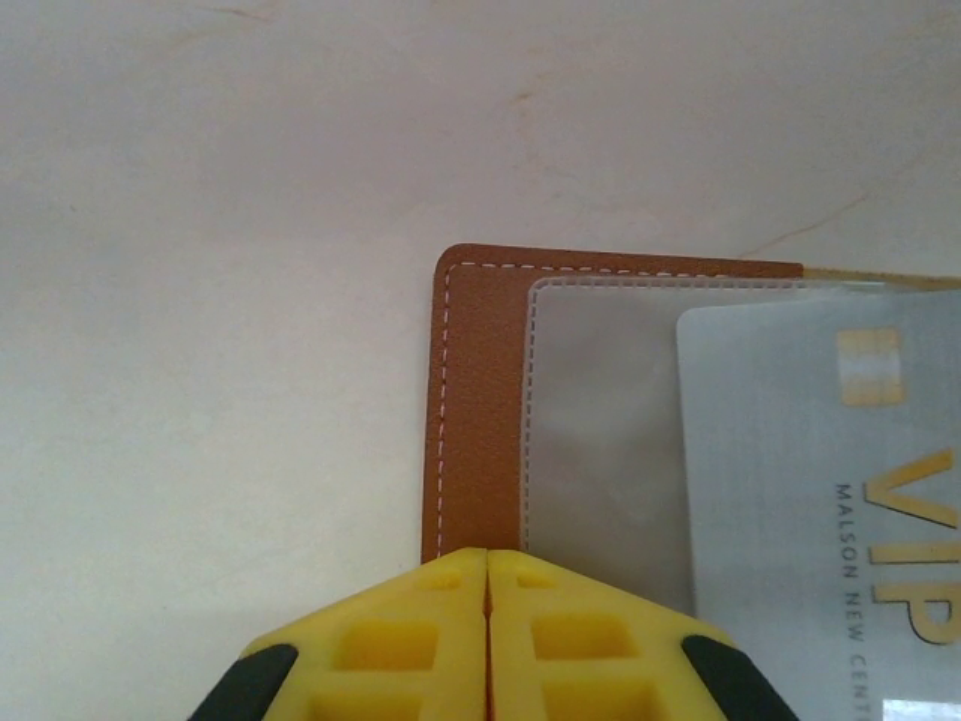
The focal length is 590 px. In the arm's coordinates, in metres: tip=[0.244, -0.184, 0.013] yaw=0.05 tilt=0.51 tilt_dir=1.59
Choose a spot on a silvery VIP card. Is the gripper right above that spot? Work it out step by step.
Silvery VIP card: pixel (822, 404)
Spot straight below the gripper: (490, 575)
Error right in the picture ≈ 0.052 m
Error up in the picture ≈ 0.027 m
Picture right, in the arm's axes = (cos(yaw), sin(yaw)) = (cos(0.05), sin(0.05)) = (0.999, 0.050)
Picture up, in the arm's axes = (-sin(yaw), cos(yaw)) = (-0.050, 0.999)
Move = error right × picture right + error up × picture up = 0.052 × (0.999, 0.050) + 0.027 × (-0.050, 0.999) = (0.051, 0.030) m
Target = tip + move = (0.244, -0.184) + (0.051, 0.030) = (0.295, -0.154) m
Length of the move = √(0.051² + 0.030²) = 0.059 m
Lined up (within 0.02 m)? 0.059 ≥ 0.02, so no
